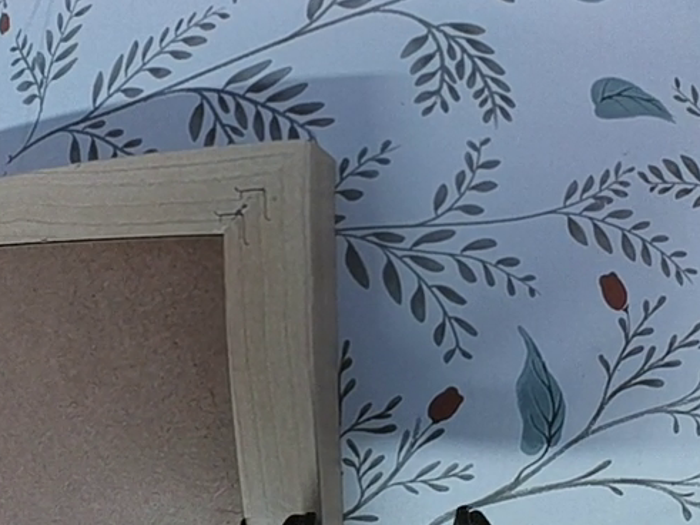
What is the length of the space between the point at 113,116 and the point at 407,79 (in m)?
0.083

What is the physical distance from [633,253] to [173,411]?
0.394ft

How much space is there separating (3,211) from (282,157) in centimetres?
7.9

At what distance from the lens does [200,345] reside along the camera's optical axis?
0.109 m

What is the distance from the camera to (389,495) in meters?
0.117

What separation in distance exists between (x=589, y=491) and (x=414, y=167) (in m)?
0.096

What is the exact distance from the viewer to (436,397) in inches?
4.49

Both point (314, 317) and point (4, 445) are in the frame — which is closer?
point (314, 317)

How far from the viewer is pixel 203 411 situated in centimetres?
11.0

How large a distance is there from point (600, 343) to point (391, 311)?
53 mm

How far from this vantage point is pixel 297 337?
92mm

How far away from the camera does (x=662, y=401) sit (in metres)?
0.105

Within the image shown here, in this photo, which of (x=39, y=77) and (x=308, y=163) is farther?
(x=39, y=77)

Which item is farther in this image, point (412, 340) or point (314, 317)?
point (412, 340)

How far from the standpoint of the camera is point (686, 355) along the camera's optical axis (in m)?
0.103

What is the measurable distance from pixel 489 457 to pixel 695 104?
4.23 inches

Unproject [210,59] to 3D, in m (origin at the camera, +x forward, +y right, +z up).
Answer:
(0.120, -0.038, 0.055)

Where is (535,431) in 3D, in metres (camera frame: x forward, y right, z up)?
(0.110, 0.046, -0.042)

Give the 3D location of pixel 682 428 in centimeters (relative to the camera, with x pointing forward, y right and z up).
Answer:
(10.4, 8.9, -4.4)

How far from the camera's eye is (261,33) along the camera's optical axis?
118mm

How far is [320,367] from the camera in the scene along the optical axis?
3.81 inches
